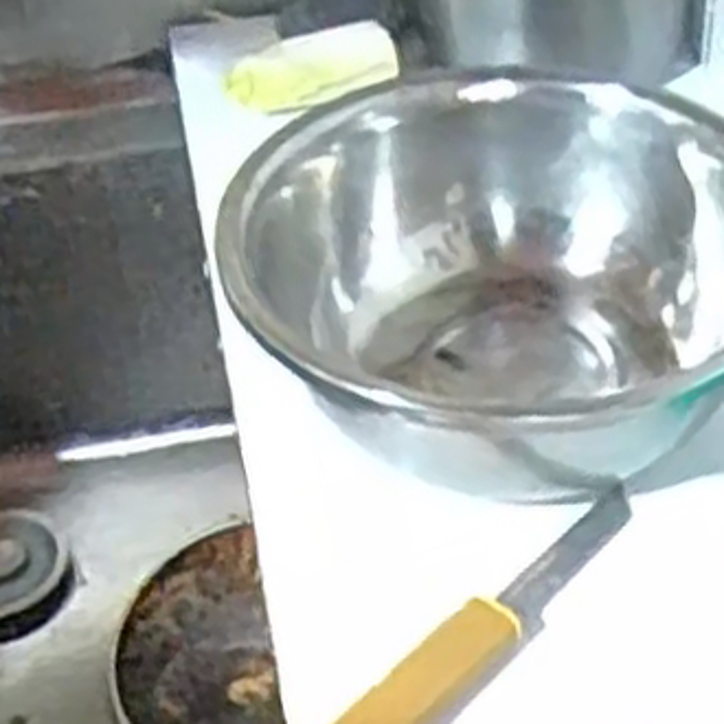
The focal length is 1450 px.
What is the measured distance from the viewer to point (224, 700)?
2.821ft

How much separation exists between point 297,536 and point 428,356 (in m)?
0.10

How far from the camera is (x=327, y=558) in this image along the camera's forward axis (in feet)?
2.15

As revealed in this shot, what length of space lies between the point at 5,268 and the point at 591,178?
1.341 ft

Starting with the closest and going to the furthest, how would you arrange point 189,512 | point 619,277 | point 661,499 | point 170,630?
1. point 661,499
2. point 619,277
3. point 170,630
4. point 189,512

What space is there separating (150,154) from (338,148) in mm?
237

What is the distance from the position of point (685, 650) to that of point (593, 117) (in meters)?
0.26

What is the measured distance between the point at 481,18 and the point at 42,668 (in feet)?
1.48

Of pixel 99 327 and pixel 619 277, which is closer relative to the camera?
pixel 619 277

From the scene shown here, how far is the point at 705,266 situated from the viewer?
59.0 cm

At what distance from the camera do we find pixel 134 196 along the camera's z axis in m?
0.90

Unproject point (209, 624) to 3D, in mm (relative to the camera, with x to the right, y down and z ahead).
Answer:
(-87, 152, 873)

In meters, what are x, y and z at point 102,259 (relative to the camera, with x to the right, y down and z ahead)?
(-0.161, -0.064, 0.924)

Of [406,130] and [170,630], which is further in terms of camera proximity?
[170,630]

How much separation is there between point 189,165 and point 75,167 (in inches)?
2.62

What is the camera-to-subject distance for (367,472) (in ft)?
2.12

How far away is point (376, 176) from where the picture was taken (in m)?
0.66

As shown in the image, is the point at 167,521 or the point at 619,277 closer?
the point at 619,277

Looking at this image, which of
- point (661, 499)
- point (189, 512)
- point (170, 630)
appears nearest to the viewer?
point (661, 499)

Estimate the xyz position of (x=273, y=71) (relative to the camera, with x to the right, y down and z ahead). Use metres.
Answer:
(-0.048, -0.158, 0.788)

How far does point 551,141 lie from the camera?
66.7 cm

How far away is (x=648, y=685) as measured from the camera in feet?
1.68

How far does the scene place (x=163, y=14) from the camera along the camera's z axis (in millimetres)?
926
